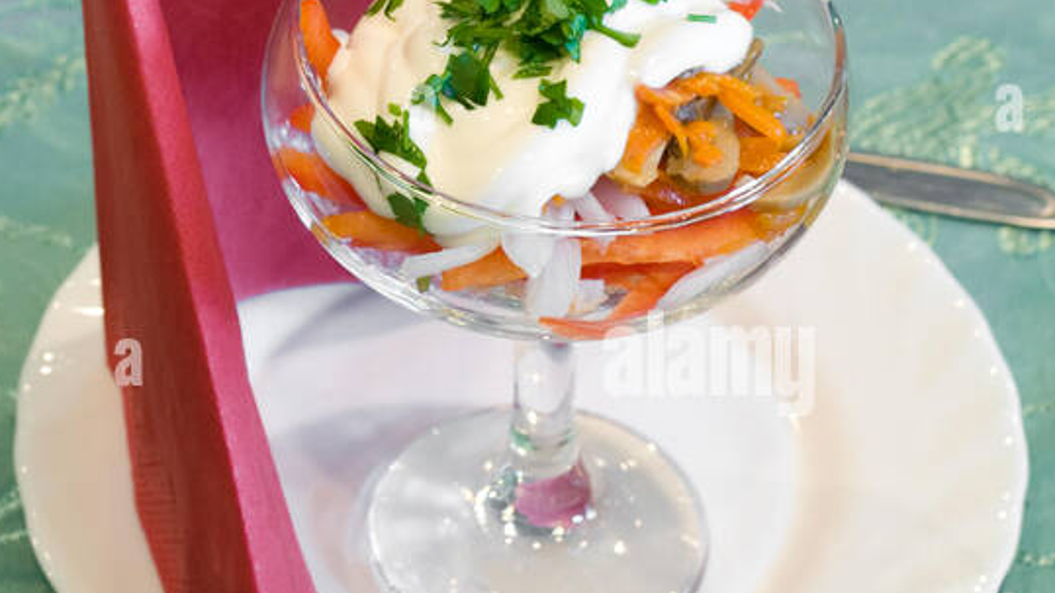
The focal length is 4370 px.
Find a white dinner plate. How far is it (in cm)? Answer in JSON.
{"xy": [776, 486], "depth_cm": 83.9}
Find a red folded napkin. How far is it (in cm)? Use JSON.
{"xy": [190, 288], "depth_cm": 76.2}
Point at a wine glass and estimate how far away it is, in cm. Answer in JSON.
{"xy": [537, 249], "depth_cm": 74.2}
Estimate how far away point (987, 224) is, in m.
0.91
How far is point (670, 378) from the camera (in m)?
0.86
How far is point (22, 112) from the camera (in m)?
0.95
